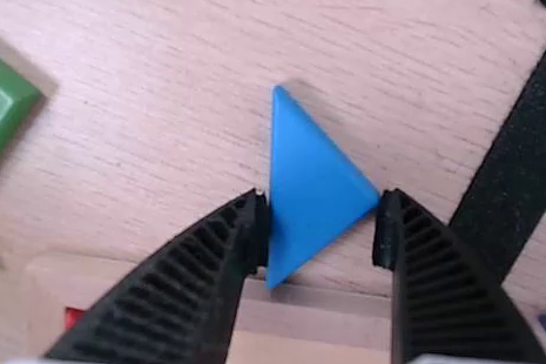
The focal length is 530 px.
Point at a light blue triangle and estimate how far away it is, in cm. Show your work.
Pixel: (309, 177)
Endpoints: (269, 187), (378, 190)
Apparent size = √((378 - 269)² + (190 - 187)²) = 109 px
True size ≈ 2.4 cm
Depth = focal length × true size / apparent size = 530 × 2.4 / 109 = 11.7 cm
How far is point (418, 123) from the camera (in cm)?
11.9
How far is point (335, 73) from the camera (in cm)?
11.7
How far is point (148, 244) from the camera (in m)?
0.13
